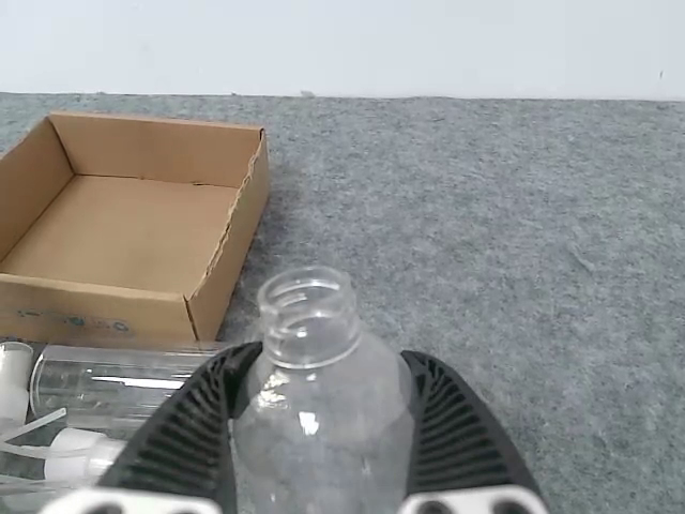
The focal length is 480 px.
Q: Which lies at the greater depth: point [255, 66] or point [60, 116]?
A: point [255, 66]
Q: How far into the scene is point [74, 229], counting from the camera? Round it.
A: around 34 cm
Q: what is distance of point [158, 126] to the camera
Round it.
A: around 34 cm
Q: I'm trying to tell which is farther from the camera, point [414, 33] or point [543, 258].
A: point [414, 33]
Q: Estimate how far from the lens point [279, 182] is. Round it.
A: around 37 cm
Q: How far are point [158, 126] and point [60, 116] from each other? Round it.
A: around 7 cm
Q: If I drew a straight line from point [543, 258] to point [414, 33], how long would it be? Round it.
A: around 24 cm
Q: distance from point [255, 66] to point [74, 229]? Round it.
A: around 22 cm
